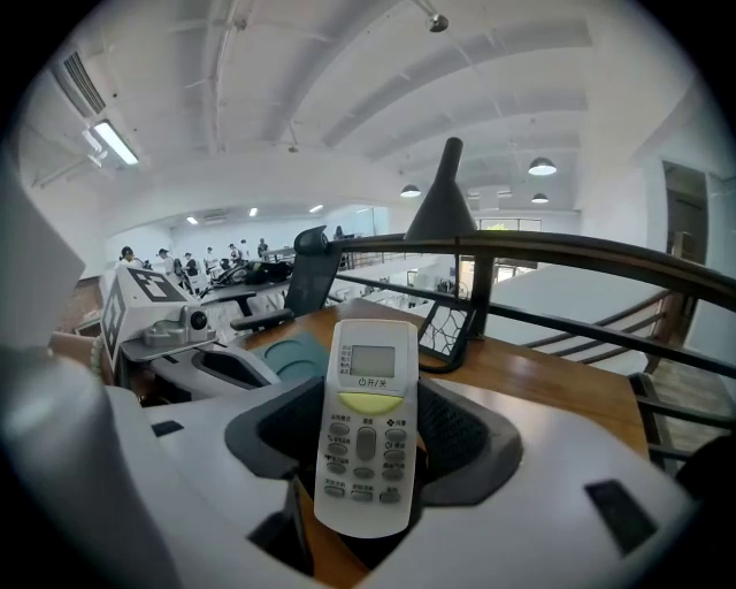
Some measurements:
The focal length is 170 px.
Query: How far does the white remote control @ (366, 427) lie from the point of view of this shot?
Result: Roughly 7.5cm.
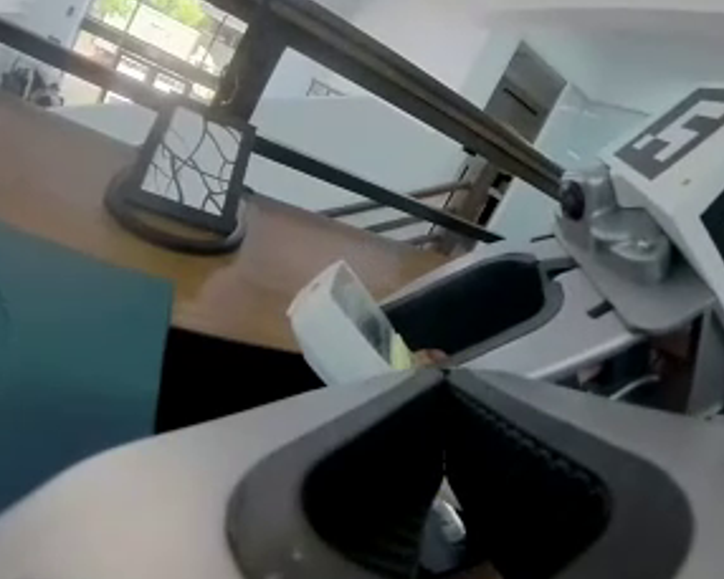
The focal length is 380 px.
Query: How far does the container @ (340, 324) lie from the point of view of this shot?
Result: Roughly 13.6cm.
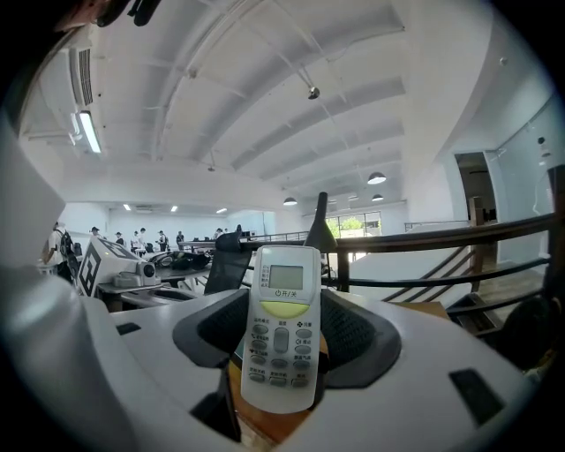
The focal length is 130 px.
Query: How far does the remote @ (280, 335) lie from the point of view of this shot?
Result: Roughly 7.3cm.
